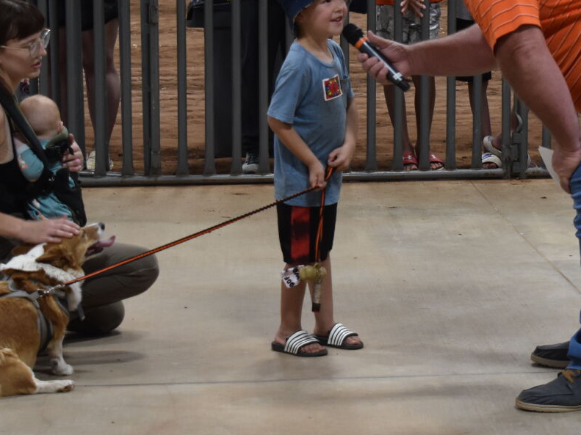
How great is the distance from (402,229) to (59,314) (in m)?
2.21

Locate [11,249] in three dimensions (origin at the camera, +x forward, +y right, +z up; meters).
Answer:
(4.17, -0.80, -0.09)

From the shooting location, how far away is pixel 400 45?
396 cm

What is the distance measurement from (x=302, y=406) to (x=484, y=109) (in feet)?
11.4

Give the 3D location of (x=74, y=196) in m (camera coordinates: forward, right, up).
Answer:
(4.25, -0.64, 0.06)

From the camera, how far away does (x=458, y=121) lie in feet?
30.0

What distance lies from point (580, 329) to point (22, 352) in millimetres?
1540

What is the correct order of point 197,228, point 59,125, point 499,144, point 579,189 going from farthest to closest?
point 499,144, point 197,228, point 59,125, point 579,189

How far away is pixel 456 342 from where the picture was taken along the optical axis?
439cm

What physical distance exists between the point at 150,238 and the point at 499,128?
11.8ft

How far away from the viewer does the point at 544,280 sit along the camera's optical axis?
16.7 feet

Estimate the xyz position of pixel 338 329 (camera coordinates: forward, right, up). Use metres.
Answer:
(4.37, 0.15, -0.35)

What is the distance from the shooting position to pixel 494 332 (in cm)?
449

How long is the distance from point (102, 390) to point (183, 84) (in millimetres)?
2961

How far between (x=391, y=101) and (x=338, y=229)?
4.38 feet

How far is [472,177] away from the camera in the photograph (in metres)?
6.97

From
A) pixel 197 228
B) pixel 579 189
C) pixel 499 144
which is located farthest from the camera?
pixel 499 144

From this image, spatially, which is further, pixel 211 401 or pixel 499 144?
pixel 499 144

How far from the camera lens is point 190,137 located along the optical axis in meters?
8.41

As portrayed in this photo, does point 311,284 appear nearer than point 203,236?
Yes

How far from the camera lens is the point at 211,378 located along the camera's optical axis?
13.5 ft

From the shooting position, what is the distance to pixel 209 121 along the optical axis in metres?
6.82

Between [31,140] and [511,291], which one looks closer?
[31,140]
